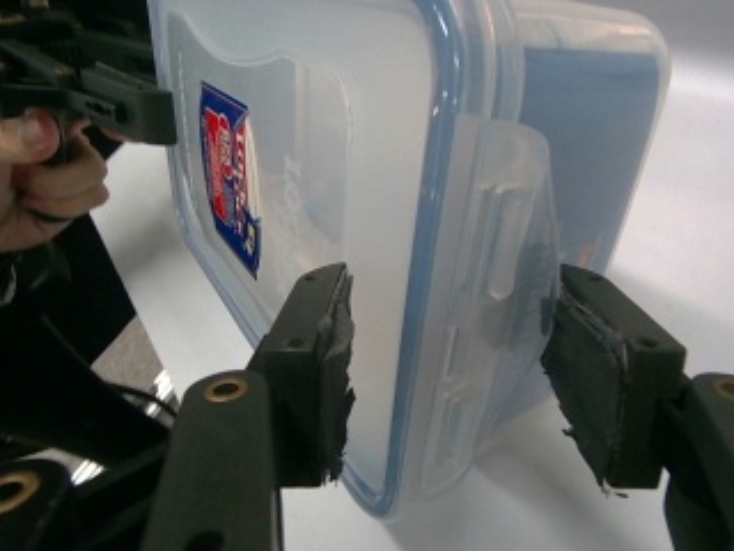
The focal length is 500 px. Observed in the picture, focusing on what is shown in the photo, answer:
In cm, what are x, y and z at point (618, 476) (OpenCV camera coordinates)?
(3.8, 3.1, 7.3)

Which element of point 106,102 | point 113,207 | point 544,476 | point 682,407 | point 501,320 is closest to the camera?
point 682,407

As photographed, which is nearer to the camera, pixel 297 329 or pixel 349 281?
pixel 297 329

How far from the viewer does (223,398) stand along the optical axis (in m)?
0.07

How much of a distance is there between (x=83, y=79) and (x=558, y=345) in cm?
21.1

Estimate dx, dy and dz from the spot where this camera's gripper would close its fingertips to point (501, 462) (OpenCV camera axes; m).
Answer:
(0.026, 0.054, 0.047)

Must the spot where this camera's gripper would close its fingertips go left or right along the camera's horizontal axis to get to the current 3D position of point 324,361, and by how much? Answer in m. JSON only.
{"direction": "left", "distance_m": 0.024}

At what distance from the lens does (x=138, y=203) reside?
1.300ft

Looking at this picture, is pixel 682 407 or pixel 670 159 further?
pixel 670 159

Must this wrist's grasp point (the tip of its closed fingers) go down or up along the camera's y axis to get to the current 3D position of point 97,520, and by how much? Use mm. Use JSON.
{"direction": "down", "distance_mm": 23}

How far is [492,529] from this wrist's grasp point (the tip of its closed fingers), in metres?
0.08

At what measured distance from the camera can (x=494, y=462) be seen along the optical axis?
15.9 cm

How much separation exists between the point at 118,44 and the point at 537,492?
262 mm

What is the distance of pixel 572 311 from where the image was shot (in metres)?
0.09

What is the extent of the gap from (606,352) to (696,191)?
124mm

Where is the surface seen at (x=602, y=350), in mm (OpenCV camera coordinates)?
(37, 12, 76)

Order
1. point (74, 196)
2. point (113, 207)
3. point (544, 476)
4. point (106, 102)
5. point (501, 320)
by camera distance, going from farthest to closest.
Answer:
point (113, 207), point (74, 196), point (106, 102), point (544, 476), point (501, 320)

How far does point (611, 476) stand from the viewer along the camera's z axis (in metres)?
0.07

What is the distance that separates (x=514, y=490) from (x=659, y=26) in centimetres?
20.1

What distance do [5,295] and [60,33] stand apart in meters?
0.19

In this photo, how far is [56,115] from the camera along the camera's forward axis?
0.23m

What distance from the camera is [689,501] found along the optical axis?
0.06 meters

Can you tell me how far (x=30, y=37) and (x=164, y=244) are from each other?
14.0cm

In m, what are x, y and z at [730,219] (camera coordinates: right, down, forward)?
(0.119, -0.018, 0.153)

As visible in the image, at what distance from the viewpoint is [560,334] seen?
92 millimetres

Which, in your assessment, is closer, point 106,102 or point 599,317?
point 599,317

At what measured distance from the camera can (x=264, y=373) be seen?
7.3 cm
